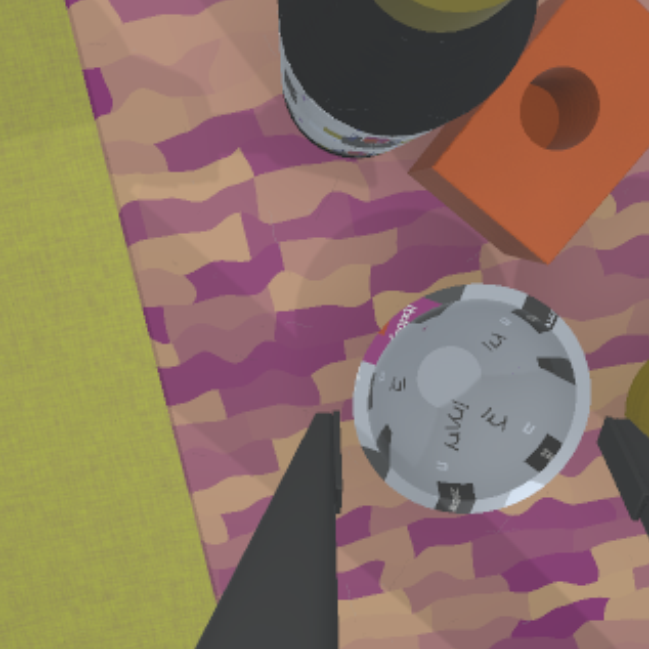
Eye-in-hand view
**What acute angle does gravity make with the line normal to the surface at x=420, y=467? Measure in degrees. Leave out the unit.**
63

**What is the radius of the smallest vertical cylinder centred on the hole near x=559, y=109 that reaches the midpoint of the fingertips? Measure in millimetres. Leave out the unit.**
89

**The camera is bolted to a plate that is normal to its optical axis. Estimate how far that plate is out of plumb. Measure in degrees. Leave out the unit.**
80

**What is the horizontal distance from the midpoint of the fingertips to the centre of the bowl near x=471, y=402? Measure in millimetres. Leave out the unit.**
21

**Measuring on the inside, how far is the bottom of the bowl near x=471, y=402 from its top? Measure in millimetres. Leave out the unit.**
35

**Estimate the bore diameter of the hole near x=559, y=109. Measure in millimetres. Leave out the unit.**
24

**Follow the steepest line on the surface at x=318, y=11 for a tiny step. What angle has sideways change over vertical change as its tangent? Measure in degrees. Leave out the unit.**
24

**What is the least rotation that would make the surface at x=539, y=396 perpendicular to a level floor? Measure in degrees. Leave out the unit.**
33

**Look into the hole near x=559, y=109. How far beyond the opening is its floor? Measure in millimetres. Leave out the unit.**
33

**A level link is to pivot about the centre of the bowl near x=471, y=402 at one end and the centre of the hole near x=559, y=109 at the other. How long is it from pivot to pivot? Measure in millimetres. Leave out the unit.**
95

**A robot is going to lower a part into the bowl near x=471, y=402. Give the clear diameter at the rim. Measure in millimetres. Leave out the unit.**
71

